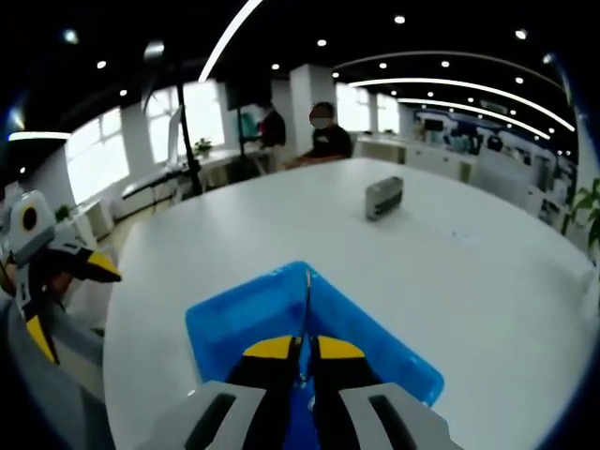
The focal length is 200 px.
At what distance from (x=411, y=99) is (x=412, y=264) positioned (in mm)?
6516

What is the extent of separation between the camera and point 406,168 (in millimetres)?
817

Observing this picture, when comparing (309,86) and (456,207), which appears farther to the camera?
(309,86)

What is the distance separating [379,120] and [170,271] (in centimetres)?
612.0

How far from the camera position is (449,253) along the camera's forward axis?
0.858 feet

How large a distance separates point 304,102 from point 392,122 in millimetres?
3208

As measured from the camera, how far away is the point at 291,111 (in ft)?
12.285

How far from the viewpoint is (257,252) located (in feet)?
1.005

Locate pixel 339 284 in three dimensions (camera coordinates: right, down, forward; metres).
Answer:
(0.045, 0.055, 0.236)

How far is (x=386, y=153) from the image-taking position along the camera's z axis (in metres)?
2.702

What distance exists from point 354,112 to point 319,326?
551.9 centimetres

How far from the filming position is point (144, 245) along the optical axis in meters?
0.358

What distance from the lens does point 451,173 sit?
5.668 ft

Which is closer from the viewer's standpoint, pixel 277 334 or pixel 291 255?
pixel 277 334

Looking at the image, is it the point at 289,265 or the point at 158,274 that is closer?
the point at 289,265

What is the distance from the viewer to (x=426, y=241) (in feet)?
0.974

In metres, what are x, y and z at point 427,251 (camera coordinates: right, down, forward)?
(0.200, 0.019, 0.273)

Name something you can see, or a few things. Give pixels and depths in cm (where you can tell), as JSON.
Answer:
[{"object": "tweezers", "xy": [307, 292]}, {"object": "container", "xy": [245, 320], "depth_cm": 17.8}]
